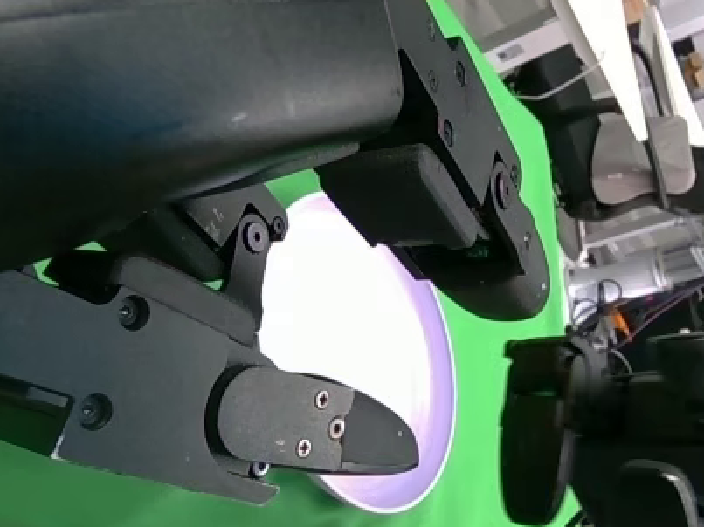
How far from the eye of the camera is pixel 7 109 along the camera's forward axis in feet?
0.220

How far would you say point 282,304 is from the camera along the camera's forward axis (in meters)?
0.403

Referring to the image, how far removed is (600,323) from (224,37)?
287.9 cm

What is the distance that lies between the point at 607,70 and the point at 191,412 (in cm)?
129.4

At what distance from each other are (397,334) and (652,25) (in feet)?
7.644

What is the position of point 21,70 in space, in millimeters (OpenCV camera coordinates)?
(-30, -18, 67)

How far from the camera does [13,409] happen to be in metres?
0.107

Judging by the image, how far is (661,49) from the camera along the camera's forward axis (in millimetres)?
2323

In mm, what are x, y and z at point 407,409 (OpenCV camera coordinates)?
(40, 103, 478)

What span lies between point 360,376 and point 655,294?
8.354ft

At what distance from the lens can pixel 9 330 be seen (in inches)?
3.73

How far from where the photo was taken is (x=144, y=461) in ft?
0.373

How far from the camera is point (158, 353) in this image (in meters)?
0.115

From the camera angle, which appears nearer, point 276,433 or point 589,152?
point 276,433

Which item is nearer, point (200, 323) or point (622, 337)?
point (200, 323)

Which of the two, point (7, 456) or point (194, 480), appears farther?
point (7, 456)

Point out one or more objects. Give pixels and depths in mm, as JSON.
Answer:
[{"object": "plate", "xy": [372, 332], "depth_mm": 470}]

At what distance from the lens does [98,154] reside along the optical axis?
0.073m
